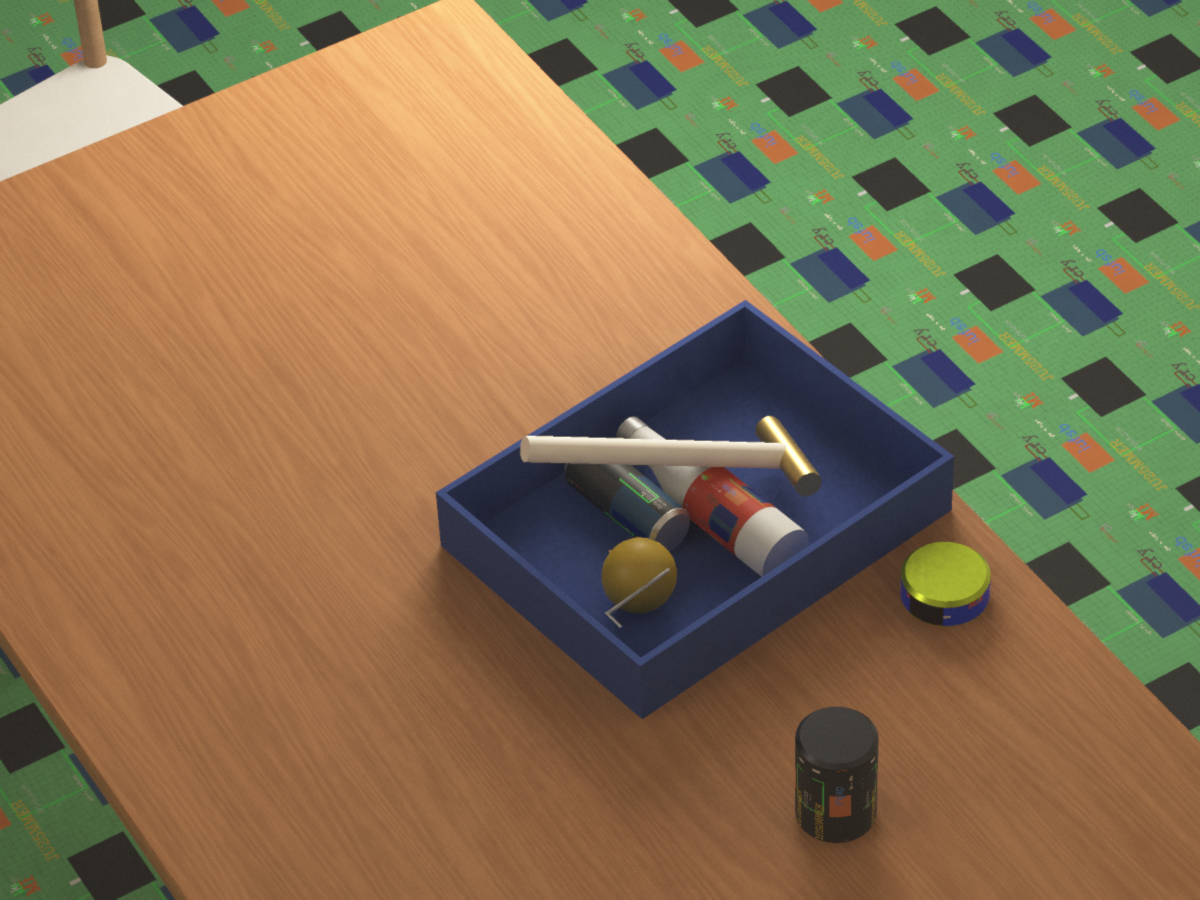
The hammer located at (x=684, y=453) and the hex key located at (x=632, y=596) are 0.16 m apart.
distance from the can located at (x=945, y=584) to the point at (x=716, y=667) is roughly 0.23 m
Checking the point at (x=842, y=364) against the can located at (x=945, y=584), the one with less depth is the can located at (x=945, y=584).
